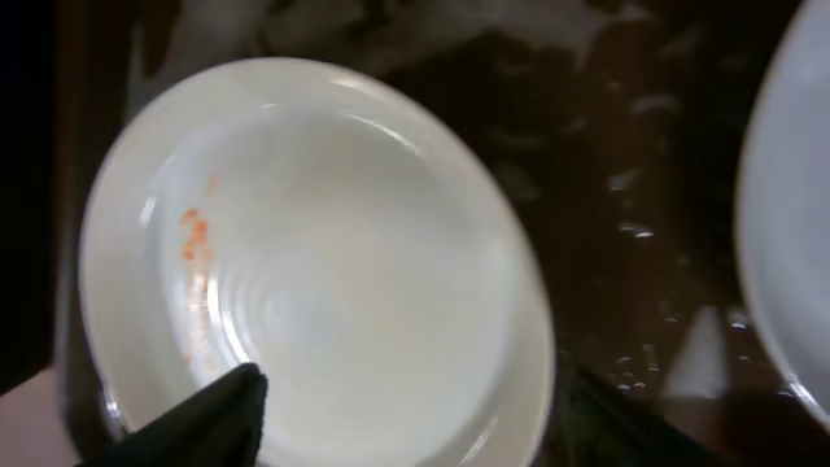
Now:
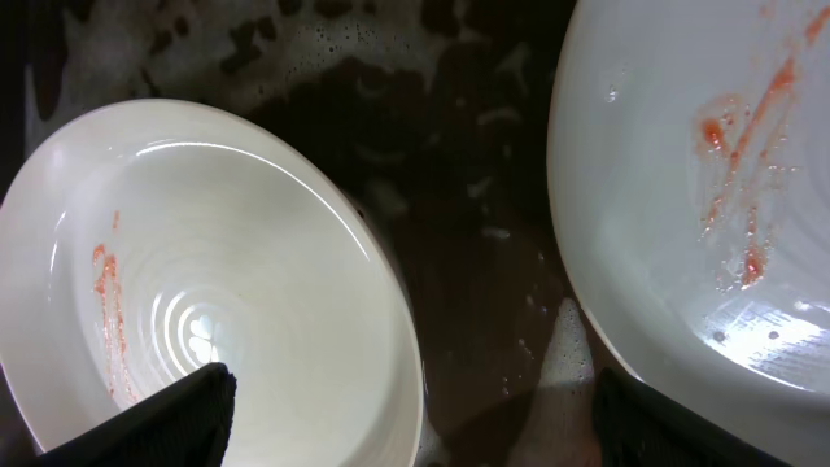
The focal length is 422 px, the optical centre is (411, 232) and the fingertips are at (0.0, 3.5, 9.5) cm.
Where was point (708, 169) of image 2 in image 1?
out of view
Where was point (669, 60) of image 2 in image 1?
out of view
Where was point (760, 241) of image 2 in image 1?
out of view
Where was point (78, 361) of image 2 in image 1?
[157, 324]
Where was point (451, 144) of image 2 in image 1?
[598, 131]
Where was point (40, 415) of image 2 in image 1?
[118, 374]
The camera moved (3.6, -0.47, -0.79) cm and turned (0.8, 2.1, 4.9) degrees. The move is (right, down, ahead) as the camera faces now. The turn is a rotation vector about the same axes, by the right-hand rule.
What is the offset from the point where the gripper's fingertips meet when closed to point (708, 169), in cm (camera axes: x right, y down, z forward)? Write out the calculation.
In image 1: out of view, so can't triangulate
Estimated depth ~ 11.2 cm
Right of the camera = (x - centre x) * depth / focal length = (708 - 411) * 11.2 / 422 = 7.9 cm
Down from the camera = (y - centre y) * depth / focal length = (169 - 232) * 11.2 / 422 = -1.7 cm
From the fingertips = (right, down, depth) - fingertips = (7.9, -1.7, 11.2) - (0.0, 3.5, 9.5) = (7.9, -5.2, 1.7) cm
Would closing now pinch that exact spot? no
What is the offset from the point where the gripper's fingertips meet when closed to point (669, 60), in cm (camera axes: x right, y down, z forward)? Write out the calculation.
In image 1: out of view, so can't triangulate
Estimated depth ~ 10.5 cm
Right of the camera = (x - centre x) * depth / focal length = (669 - 411) * 10.5 / 422 = 6.4 cm
Down from the camera = (y - centre y) * depth / focal length = (60 - 232) * 10.5 / 422 = -4.3 cm
From the fingertips = (right, down, depth) - fingertips = (6.4, -4.3, 10.5) - (0.0, 3.5, 9.5) = (6.4, -7.8, 1.0) cm
Would closing now pinch that exact spot? no
